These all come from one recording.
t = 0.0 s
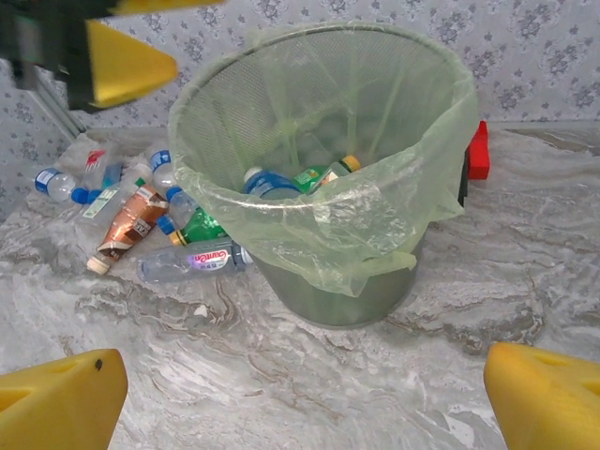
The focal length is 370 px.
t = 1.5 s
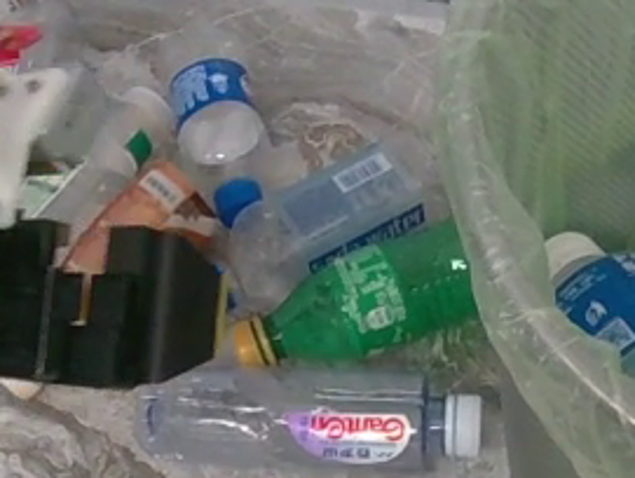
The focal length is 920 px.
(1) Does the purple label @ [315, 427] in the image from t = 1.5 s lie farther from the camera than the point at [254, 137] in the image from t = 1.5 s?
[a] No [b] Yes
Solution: [a] No
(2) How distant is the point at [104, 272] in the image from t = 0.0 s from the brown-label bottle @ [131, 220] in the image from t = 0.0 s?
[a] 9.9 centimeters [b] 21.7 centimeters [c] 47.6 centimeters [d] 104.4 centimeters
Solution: [a] 9.9 centimeters
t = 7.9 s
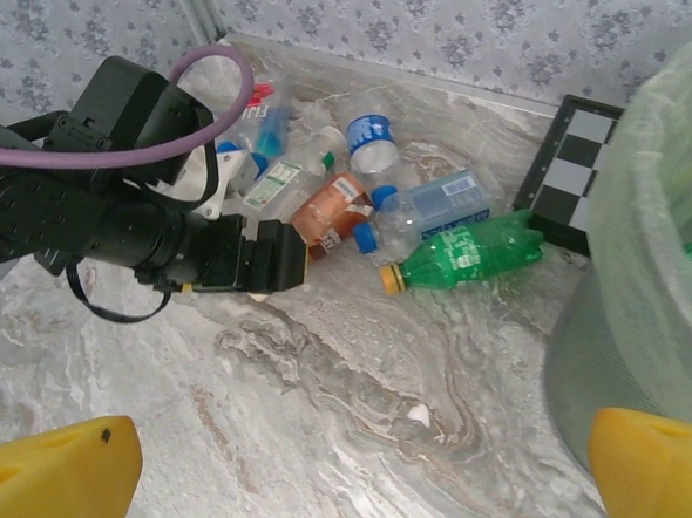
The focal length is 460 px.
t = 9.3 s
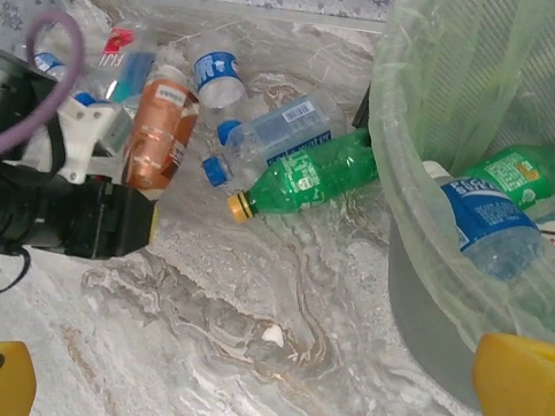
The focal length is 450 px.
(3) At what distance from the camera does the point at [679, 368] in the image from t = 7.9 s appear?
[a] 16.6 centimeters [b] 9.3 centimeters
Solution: [a] 16.6 centimeters
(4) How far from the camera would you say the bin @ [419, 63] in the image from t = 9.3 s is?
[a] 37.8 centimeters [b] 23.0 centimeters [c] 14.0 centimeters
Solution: [b] 23.0 centimeters
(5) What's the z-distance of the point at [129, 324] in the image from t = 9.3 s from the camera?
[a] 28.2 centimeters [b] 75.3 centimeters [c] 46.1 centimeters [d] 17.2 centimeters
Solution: [c] 46.1 centimeters
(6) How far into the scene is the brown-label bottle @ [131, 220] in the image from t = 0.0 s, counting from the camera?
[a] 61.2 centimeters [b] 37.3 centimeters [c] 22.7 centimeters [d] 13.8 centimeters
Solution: [a] 61.2 centimeters
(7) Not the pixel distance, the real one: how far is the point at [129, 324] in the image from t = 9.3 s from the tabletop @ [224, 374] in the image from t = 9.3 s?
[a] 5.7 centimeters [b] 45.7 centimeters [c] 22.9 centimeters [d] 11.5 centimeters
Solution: [d] 11.5 centimeters
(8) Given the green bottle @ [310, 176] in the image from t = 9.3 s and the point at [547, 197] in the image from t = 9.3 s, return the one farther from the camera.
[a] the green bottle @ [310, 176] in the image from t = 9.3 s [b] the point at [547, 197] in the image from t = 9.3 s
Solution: [a] the green bottle @ [310, 176] in the image from t = 9.3 s
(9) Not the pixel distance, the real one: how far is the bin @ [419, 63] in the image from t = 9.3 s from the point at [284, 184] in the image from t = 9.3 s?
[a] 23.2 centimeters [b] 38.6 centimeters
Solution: [a] 23.2 centimeters
